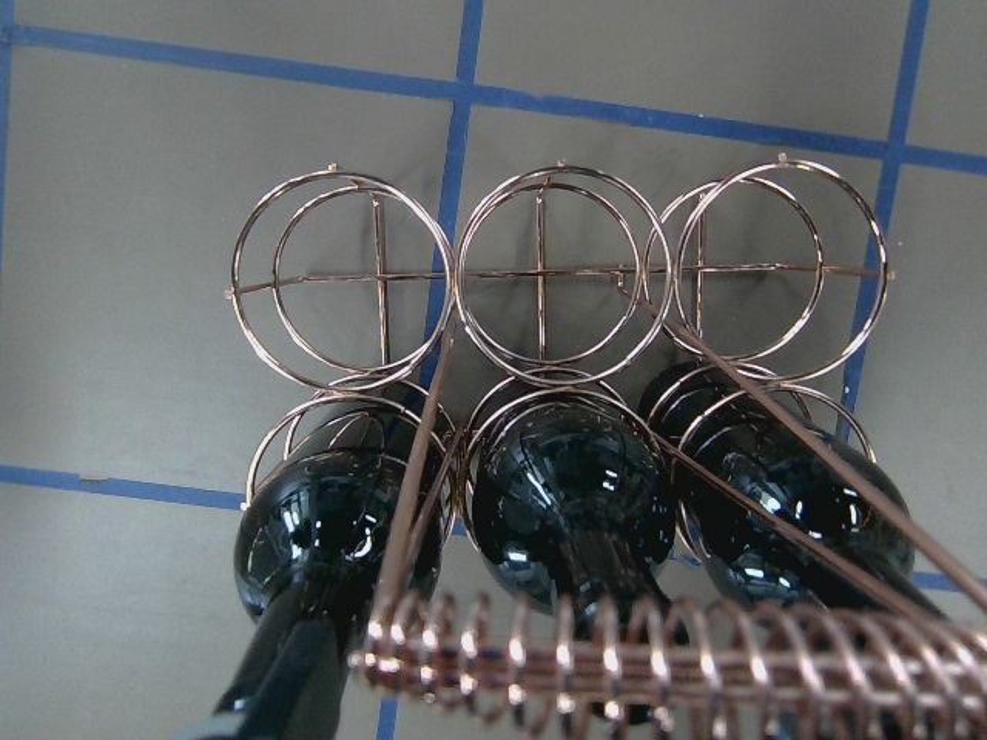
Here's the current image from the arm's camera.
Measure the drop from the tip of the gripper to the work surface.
24.1 cm
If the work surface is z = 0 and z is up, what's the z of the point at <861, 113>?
0.0 cm
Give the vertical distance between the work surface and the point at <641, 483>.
15.8 cm
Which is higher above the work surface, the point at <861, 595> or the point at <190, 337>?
the point at <861, 595>
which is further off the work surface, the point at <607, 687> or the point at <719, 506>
the point at <607, 687>
